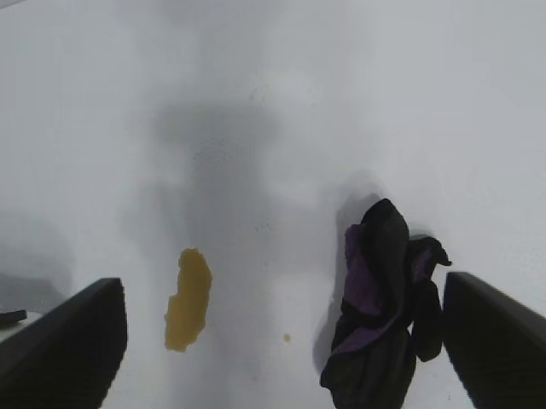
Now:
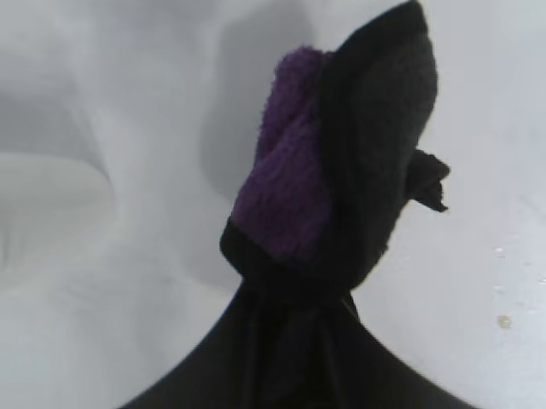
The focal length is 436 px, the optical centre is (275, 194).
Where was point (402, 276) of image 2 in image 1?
[230, 326]
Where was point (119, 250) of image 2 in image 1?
hidden
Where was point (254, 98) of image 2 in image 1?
[135, 246]
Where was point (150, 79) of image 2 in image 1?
[83, 253]
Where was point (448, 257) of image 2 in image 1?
[249, 307]
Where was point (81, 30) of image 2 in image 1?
[46, 237]
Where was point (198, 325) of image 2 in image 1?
[134, 394]
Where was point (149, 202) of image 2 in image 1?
hidden
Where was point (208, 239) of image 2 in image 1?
[129, 336]
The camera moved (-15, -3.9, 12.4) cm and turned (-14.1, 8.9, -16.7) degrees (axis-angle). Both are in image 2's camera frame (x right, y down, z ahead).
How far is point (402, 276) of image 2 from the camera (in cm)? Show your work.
In image 1: (230, 326)
Lens distortion: small
Corrected for the turn = (230, 326) rotated by (14.1, -8.9, 16.7) degrees = (143, 191)
Shift in x = 143 - 402 = -259 px
Pixels from centre = 143 - 275 = -132 px
Depth = (focal length * move right - pixels from centre * move ahead) / shift = (436 * (-15) - (-132) * 12.4) / (-259) = (-6540 - (-1636.8)) / (-259) = -4903.2 / (-259) = 18.9 cm
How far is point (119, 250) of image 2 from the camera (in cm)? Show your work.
In image 1: hidden, so can't triangulate
Estimated depth ~ 22.2 cm
